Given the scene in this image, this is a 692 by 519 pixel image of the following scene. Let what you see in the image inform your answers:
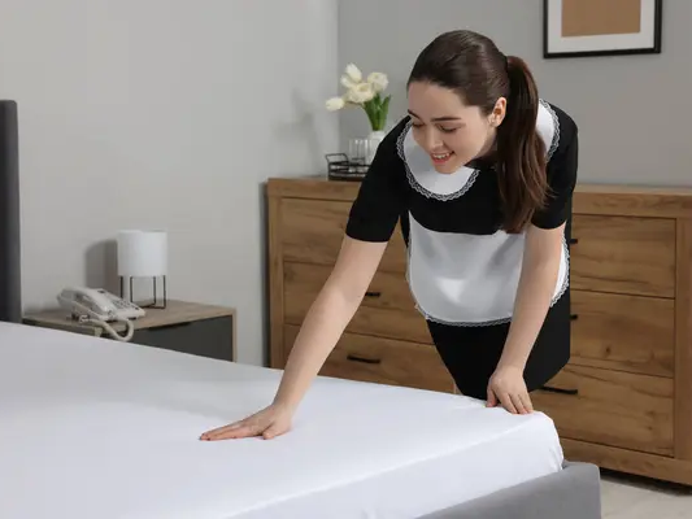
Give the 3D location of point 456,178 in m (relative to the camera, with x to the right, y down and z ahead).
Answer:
(0.21, -0.15, 2.32)

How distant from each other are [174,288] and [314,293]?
508 millimetres

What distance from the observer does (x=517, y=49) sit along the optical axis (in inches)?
172

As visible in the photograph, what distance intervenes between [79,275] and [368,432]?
2147 millimetres

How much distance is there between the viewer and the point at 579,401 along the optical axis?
3825 millimetres

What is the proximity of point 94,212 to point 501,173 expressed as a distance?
83.2 inches

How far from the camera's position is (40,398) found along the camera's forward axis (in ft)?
8.01

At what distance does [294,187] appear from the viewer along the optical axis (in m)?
4.48

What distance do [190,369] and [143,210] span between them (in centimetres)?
158

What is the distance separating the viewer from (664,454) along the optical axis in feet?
12.1

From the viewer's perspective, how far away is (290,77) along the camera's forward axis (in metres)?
4.69

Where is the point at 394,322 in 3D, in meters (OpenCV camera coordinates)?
(0.17, 0.22, 4.28)

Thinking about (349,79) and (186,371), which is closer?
(186,371)

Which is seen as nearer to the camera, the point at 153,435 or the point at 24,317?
the point at 153,435

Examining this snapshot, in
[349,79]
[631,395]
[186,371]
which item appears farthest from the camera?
[349,79]

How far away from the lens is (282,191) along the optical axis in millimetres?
4529

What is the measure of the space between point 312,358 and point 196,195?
7.66ft

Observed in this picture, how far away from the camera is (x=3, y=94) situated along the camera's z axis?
375 centimetres

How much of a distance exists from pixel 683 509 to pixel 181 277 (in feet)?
6.19

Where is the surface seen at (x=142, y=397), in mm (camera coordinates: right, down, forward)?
(-400, 271, 2416)

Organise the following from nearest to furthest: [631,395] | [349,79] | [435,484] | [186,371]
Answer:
1. [435,484]
2. [186,371]
3. [631,395]
4. [349,79]

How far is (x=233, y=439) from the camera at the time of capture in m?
2.07
